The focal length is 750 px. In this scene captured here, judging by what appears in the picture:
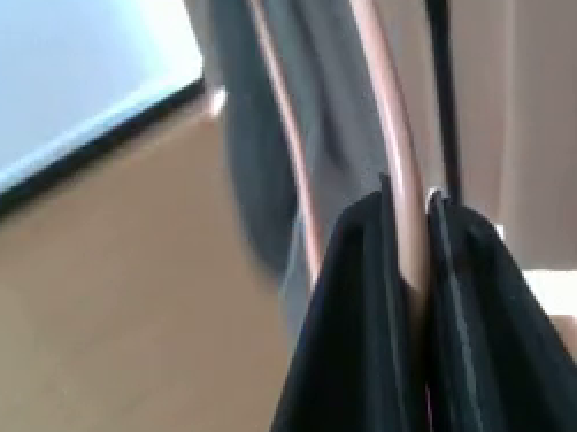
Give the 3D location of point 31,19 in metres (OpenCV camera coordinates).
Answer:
(-0.608, -0.467, 1.854)

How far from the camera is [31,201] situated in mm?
1906

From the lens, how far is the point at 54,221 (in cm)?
182.7

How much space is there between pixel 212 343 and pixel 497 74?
29.17 inches

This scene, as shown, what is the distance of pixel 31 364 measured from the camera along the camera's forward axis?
5.070 feet

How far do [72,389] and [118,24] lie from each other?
96.6 cm

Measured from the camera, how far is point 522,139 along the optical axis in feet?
3.498

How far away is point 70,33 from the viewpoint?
6.307 feet

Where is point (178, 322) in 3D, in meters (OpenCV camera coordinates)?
(-0.215, 0.213, 1.496)

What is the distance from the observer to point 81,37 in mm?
1943

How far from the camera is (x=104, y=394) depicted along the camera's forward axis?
1.435 meters

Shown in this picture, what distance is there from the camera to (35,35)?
1879 millimetres

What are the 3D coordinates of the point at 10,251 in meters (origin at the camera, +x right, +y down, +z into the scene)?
(-0.646, 0.086, 1.803)

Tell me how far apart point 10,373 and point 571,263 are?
1.111 meters

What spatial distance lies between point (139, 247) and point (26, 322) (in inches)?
11.14

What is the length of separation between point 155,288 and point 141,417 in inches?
11.77

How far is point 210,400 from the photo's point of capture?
1.343m
